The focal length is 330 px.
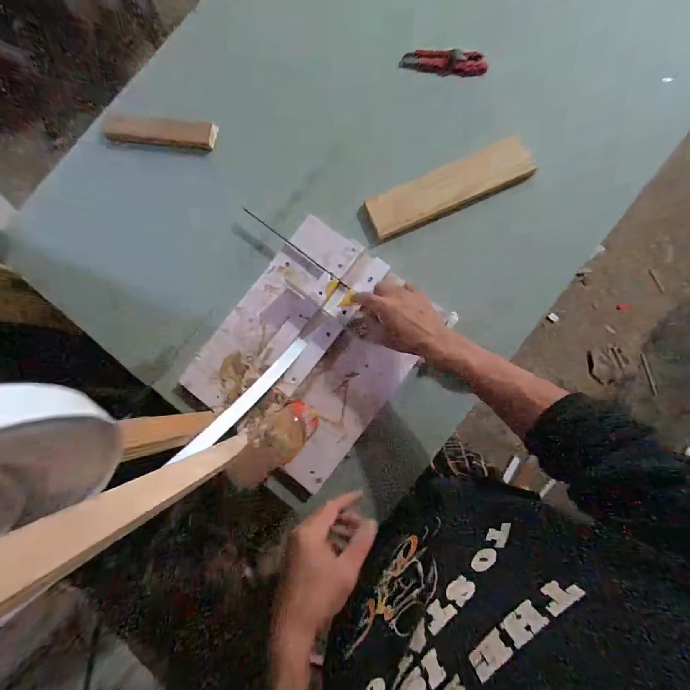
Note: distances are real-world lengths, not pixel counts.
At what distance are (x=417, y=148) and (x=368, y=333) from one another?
1.169ft

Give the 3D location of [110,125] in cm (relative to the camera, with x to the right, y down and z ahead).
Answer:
(-42.3, -39.5, 59.8)

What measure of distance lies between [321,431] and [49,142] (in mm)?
664

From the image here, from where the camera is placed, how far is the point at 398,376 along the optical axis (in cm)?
55.3

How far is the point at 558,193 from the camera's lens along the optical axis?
0.466 metres

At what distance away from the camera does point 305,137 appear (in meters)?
0.625

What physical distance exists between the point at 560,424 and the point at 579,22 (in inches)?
19.39

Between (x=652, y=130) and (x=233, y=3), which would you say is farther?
(x=233, y=3)

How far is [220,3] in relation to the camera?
0.536m

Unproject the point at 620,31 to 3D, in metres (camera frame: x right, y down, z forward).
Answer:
(0.315, -0.358, 0.379)

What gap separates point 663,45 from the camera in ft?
1.128

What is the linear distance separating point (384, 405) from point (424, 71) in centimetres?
56.6

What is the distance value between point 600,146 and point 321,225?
0.395m

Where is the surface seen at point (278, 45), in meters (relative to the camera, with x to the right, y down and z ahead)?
(-0.112, -0.504, 0.558)

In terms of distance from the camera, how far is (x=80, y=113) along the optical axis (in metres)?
0.574

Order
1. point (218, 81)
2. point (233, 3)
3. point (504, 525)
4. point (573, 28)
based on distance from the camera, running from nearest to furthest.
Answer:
1. point (504, 525)
2. point (573, 28)
3. point (233, 3)
4. point (218, 81)

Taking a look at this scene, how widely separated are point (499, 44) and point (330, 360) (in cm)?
54.1

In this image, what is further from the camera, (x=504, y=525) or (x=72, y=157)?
(x=72, y=157)

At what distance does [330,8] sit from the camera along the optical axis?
53.8 centimetres

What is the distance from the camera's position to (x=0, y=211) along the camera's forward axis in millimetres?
512

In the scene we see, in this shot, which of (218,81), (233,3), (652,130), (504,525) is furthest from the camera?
(218,81)

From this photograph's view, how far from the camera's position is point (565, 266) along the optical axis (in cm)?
47.4

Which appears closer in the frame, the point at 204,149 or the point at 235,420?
the point at 235,420
